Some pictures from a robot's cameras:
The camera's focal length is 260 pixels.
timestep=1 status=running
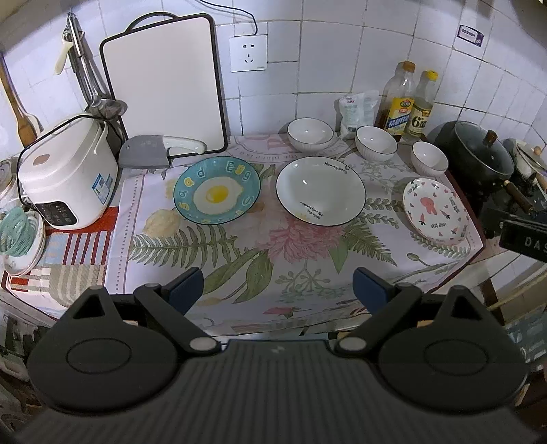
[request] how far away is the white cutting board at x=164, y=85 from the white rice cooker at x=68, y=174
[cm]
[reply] Straight line: 30.2 cm.
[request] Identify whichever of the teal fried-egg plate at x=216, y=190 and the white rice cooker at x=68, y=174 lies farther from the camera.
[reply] That's the teal fried-egg plate.
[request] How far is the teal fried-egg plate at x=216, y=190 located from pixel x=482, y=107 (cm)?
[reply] It comes to 98.9 cm.
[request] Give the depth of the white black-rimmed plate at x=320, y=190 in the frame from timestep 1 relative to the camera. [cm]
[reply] I'd estimate 59.1 cm.
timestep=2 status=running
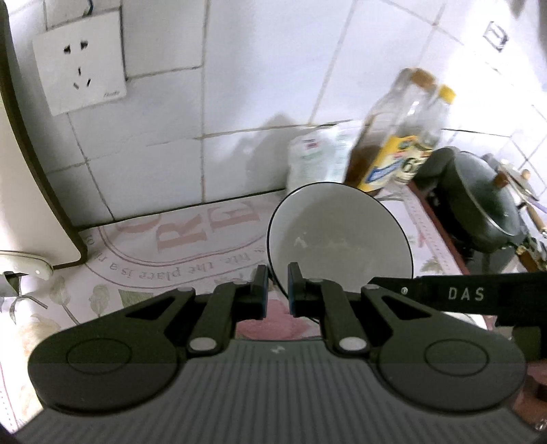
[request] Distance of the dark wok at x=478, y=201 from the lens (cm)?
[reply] 41.0 cm from the camera.
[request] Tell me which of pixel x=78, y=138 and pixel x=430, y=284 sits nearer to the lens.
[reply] I'd say pixel x=430, y=284.
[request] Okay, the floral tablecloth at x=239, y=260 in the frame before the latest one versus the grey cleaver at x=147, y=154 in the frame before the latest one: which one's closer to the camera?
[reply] The floral tablecloth sits closer.
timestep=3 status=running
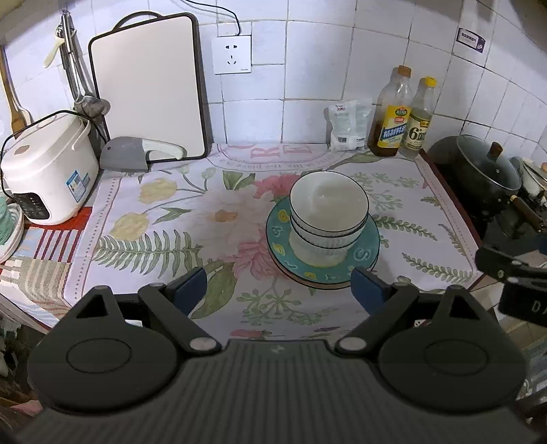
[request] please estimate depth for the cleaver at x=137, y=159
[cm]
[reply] Somewhere near 58.6 cm.
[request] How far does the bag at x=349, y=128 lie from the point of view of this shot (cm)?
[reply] It's about 62.5 cm away.
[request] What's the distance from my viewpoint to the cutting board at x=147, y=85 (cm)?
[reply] The depth is 49.3 cm.
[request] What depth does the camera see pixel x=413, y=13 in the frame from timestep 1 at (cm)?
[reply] It's about 42.4 cm away.
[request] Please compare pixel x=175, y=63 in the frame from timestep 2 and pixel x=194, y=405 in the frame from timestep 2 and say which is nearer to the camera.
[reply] That would be pixel x=194, y=405 in the frame from timestep 2.
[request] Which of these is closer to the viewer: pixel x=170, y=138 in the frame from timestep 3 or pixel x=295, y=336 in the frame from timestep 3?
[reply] Looks like pixel x=295, y=336 in the frame from timestep 3.
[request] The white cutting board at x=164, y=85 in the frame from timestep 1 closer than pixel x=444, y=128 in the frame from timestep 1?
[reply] yes
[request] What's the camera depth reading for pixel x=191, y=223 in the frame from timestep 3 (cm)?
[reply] 49.9 cm.
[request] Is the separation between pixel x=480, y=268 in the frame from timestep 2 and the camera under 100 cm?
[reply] yes
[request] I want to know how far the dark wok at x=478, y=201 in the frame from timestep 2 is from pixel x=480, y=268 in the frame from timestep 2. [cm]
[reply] roughly 27.0 cm
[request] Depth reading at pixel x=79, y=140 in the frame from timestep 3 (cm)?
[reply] Around 46.3 cm.
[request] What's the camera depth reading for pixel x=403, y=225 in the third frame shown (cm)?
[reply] It's 50.8 cm away.
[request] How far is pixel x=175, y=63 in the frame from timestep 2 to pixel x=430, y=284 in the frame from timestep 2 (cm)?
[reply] It comes to 27.2 cm.
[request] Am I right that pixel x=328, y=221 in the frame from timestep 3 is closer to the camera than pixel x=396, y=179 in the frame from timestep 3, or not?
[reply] yes
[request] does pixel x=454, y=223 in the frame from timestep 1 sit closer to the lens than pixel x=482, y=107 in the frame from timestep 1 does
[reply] yes
